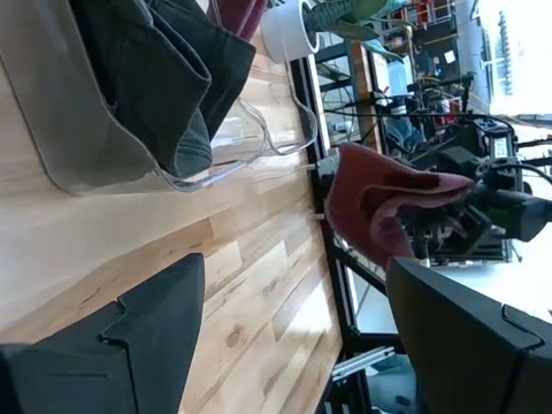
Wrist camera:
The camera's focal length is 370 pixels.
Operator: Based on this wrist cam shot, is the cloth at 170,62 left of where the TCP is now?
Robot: yes
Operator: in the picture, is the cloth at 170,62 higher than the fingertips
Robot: yes
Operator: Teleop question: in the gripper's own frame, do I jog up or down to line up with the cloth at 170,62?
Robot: up
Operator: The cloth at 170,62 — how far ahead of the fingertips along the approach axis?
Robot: ~12.1 cm
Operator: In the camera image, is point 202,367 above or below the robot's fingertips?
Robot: below
